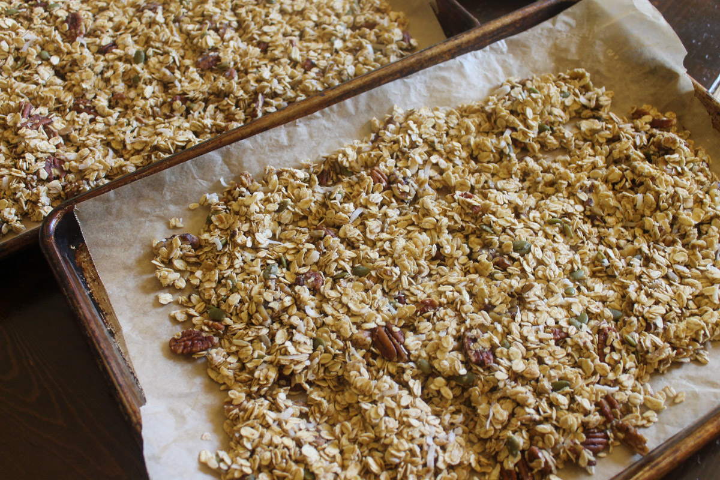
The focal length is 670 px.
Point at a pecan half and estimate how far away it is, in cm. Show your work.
Location: (191, 342)
Edges: (169, 345), (216, 339)
Size in pixels = √((216 − 169)² + (345 − 339)²) = 47 px
Actual size ≈ 2.8 cm
Depth = focal length × actual size / size in pixels = 670 × 2.8 / 47 = 39.9 cm
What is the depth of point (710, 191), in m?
0.45
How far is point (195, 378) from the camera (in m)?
0.39
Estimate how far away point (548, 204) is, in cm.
44.7
